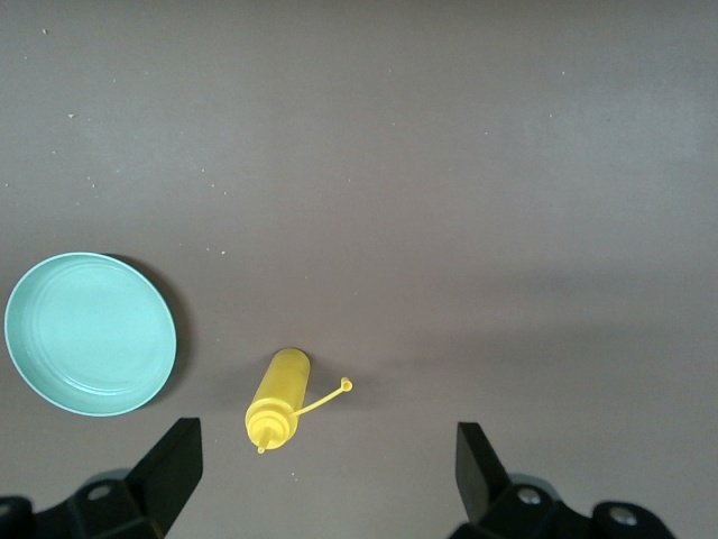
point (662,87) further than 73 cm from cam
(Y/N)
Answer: N
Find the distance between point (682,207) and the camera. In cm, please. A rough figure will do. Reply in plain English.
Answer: The scene depth at point (682,207) is 49 cm.
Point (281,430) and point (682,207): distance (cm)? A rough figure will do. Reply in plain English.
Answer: Measured in 3D, the distance from point (281,430) to point (682,207) is 50 cm.
